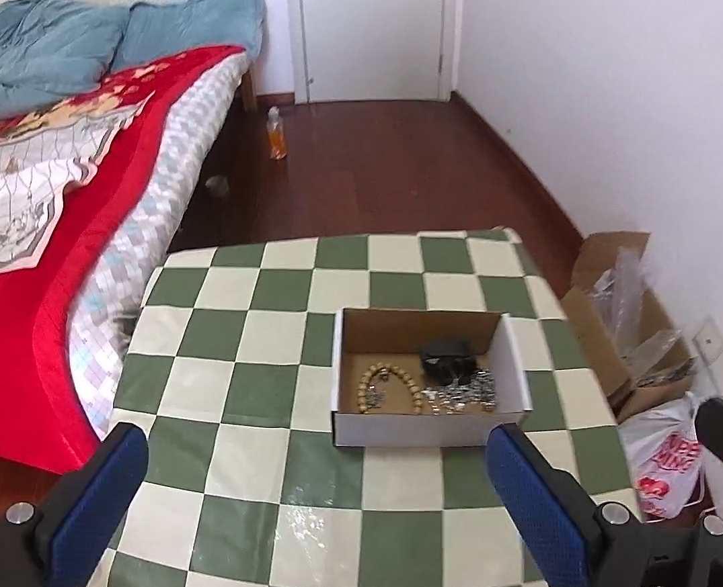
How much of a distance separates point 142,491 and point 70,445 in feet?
0.81

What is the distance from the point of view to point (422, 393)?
0.42m

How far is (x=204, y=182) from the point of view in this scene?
1563 mm

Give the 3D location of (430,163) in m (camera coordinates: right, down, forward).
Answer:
(0.304, -0.559, 1.707)

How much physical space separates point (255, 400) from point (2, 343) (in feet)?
1.20

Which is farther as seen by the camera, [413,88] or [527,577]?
[413,88]

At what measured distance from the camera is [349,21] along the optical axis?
6.233 ft

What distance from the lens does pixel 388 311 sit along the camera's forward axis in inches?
16.36

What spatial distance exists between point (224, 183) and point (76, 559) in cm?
158.7

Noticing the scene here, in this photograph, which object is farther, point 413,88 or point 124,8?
point 413,88

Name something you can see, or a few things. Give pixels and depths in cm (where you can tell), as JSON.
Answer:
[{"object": "wooden bead bracelet", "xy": [366, 383]}, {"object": "white cardboard box", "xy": [413, 430], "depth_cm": 35.6}, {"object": "green-and-cream checked table", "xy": [311, 521], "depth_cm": 32.6}, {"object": "black band", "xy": [449, 354]}, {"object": "white plastic bag", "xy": [668, 461]}]

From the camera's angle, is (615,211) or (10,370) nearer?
(10,370)

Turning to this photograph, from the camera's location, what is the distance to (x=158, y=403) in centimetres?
40.0

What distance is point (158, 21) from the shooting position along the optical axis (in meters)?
1.50

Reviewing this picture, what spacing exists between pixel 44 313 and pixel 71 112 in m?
1.16

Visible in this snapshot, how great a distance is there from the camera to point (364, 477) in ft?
1.18

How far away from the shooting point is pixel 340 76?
7.002 ft

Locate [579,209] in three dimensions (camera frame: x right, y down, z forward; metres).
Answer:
(0.754, -0.289, 1.256)
